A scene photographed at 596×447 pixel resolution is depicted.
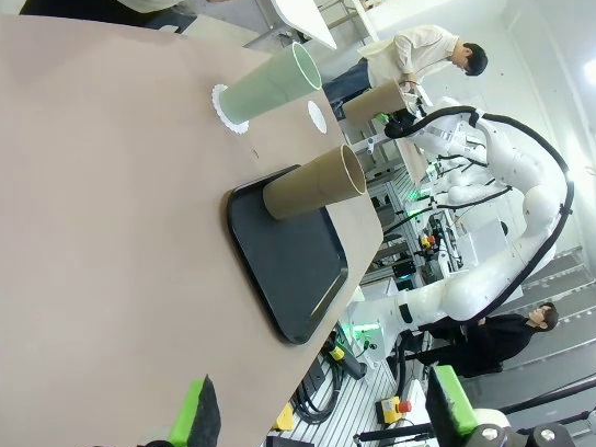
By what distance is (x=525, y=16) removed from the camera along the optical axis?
348.7 centimetres

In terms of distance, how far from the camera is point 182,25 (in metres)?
1.623

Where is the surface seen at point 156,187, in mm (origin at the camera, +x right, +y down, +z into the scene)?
(-172, -44, 459)

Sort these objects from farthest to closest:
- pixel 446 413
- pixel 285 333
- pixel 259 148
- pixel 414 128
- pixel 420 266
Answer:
pixel 420 266, pixel 414 128, pixel 259 148, pixel 285 333, pixel 446 413

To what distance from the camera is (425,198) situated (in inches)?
111.10

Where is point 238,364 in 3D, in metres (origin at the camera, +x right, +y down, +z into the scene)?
(-0.077, 0.179, 0.481)

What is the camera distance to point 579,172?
153.44 inches

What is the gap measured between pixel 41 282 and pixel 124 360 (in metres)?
0.111

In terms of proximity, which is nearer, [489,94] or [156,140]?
[156,140]

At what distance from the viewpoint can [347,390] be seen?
39.38 inches

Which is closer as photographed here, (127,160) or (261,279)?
(127,160)

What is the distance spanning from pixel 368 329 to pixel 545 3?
3.687 meters

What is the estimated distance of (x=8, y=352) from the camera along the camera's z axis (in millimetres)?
245

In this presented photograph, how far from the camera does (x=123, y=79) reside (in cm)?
46.0

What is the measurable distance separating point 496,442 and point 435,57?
2.670 meters

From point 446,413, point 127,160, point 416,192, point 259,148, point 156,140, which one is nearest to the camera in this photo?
point 446,413

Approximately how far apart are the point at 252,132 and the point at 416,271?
2.064 metres

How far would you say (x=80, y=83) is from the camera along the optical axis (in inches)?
15.52

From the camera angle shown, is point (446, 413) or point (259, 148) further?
point (259, 148)

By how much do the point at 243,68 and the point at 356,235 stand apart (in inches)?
19.85

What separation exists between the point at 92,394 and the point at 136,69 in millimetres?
410

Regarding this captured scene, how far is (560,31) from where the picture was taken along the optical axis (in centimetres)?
285.6

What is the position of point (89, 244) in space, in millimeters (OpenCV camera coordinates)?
(-206, 20, 353)
